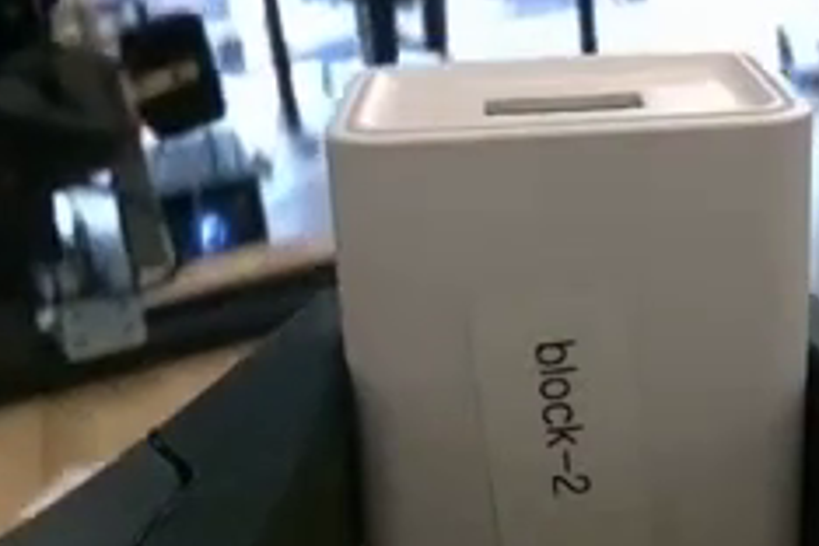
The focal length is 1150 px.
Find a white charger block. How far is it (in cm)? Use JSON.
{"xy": [572, 190], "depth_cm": 8.5}
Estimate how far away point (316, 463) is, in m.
0.079
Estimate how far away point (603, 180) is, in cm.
8.4
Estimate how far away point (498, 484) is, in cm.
9.2
